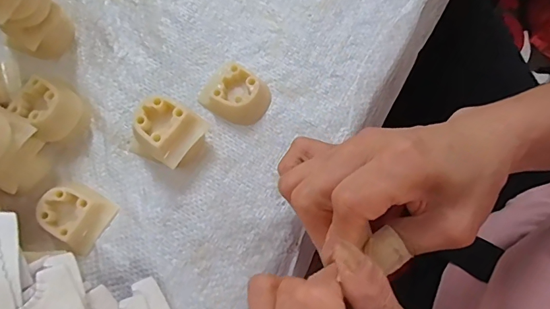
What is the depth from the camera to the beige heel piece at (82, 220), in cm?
26.6
